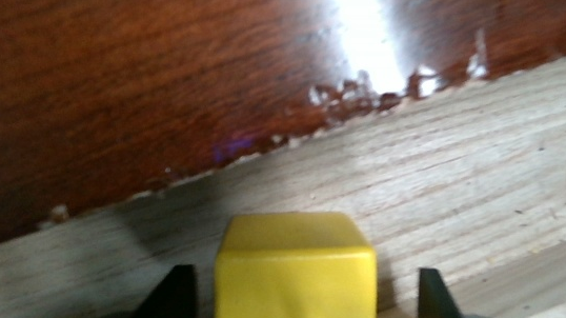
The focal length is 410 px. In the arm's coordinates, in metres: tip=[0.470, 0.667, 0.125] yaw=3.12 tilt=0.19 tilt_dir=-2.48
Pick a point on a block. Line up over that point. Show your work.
Block: at (295, 300)
Going straight down, the gripper lands at: (310, 280)
Gap right in the image ≈ -0.008 m
Gap up in the image ≈ 0.012 m, ignoring height (the point only appears below the landing spot because of the viewpoint)
Image right, in the arm's axes = (cos(yaw), sin(yaw)) = (cos(3.12), sin(3.12)) = (-1.000, 0.022)
Image up, in the arm's axes = (-sin(yaw), cos(yaw)) = (-0.022, -1.000)
Move = gap right * image right + gap up * image up = -0.008 * (-1.000, 0.022) + 0.012 * (-0.022, -1.000) = (0.008, -0.012) m
Target = tip + move = (0.470, 0.667) + (0.008, -0.012) = (0.478, 0.655) m
Distance to move = sqrt(0.008^2 + (-0.012)^2) = 0.014 m
Lined up to begin with (within 0.02 m)? 0.014 < 0.02, so yes
